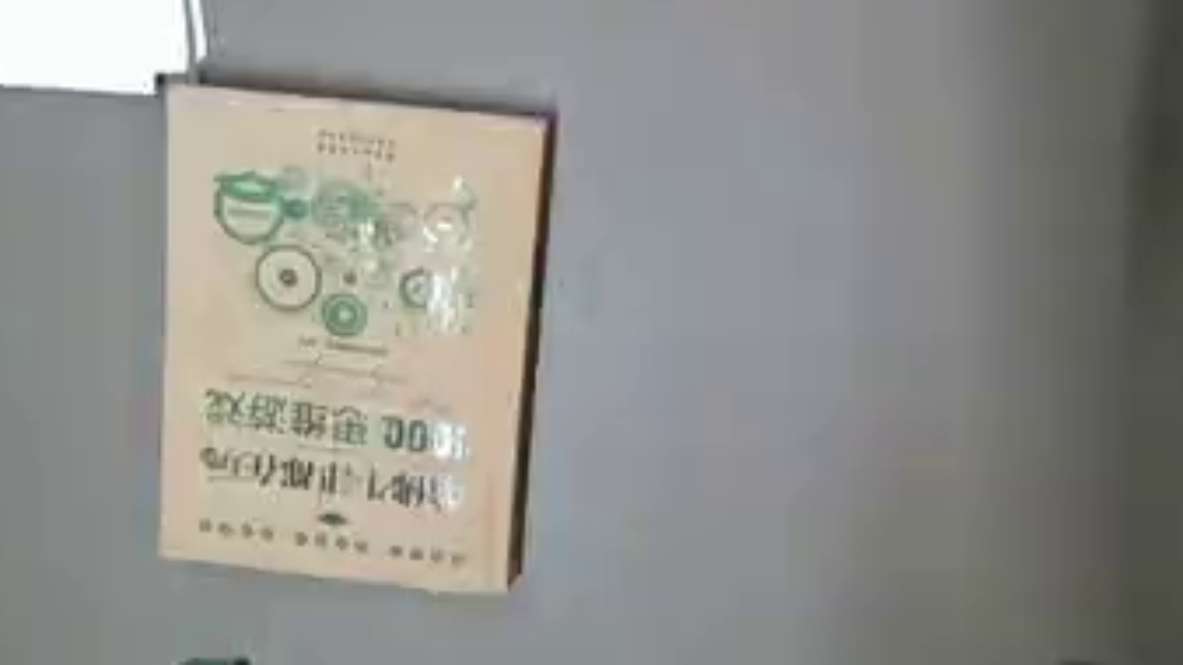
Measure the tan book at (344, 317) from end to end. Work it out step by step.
Actual size ≈ 23.0 cm
Endpoints: (326, 575), (359, 104)
Size in the image = √((359 − 326)² + (575 − 104)²) = 472 px
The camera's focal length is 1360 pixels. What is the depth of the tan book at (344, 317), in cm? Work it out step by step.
Depth = focal length × actual size / size in the image = 1360 × 23.0 / 472 = 66.3 cm
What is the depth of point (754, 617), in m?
0.670
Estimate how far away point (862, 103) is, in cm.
62.0
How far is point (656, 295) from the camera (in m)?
0.640
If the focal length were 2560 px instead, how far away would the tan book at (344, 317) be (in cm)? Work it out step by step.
Depth = focal length × actual size / size in the image = 2560 × 23.0 / 472 = 124.7 cm
